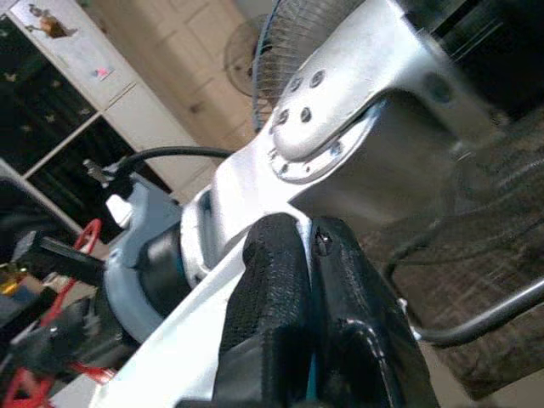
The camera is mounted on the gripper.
- true distance pixel (315, 138) to pixel (431, 83): 4 cm.
- pixel (431, 83)/pixel (467, 289) farther from lens: Pixel (467, 289).
- viewer distance to pixel (285, 32): 41 cm.
